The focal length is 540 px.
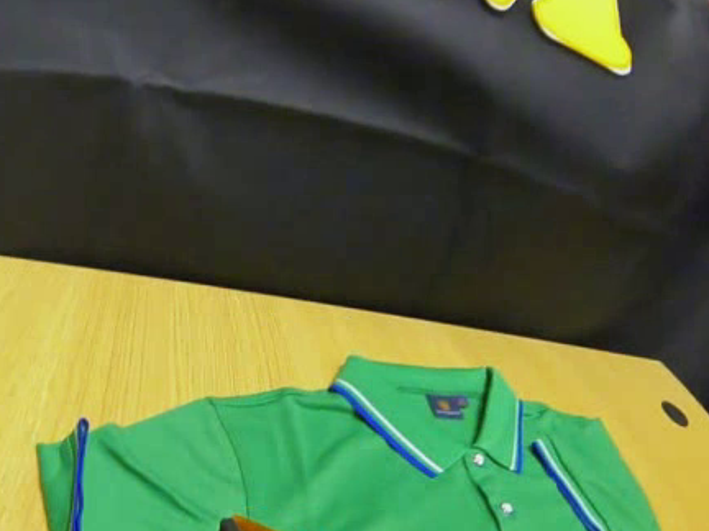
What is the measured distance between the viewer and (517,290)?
1.882 feet

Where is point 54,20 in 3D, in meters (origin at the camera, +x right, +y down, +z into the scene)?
(-0.206, -0.232, 0.327)

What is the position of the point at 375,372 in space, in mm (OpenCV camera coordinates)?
(18, 85, 376)

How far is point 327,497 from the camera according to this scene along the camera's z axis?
0.806 feet

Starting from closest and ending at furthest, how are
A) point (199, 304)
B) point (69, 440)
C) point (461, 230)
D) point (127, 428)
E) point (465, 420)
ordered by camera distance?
1. point (69, 440)
2. point (127, 428)
3. point (465, 420)
4. point (199, 304)
5. point (461, 230)

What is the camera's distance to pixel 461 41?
446 mm

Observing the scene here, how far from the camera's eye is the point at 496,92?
0.471m

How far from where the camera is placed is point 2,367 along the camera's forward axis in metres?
0.248

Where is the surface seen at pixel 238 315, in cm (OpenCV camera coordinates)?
(-9.4, 4.6, 41.7)

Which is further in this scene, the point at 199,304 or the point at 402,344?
the point at 402,344

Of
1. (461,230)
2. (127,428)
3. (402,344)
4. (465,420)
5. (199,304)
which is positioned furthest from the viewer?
(461,230)

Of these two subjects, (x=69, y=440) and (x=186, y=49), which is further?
(x=186, y=49)

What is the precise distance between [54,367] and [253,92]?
0.286 meters

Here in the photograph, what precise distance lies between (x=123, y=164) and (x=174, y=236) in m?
0.084

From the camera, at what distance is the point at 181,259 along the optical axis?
0.441 meters

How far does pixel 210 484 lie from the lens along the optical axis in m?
0.226

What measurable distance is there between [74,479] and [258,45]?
377mm

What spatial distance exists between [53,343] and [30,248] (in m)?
0.149

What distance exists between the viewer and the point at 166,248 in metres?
0.432

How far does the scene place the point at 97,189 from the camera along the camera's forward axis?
389 mm

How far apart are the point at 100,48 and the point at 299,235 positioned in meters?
0.245

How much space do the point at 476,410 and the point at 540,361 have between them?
19.5 centimetres
